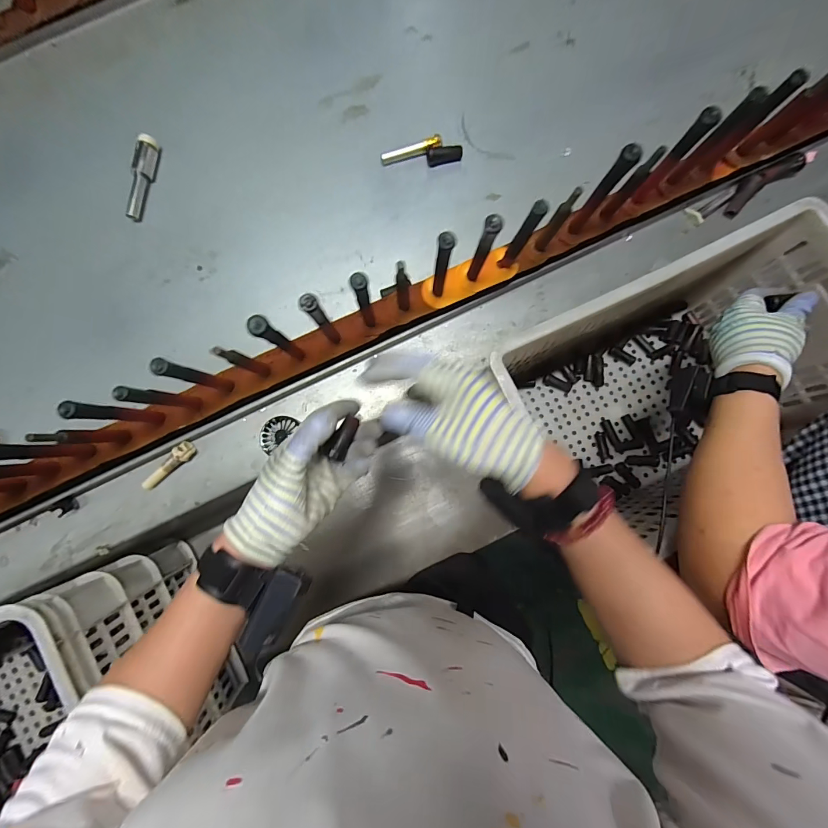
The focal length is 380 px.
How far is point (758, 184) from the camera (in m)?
0.538
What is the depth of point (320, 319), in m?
0.452
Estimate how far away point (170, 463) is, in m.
0.506
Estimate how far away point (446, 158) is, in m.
0.542
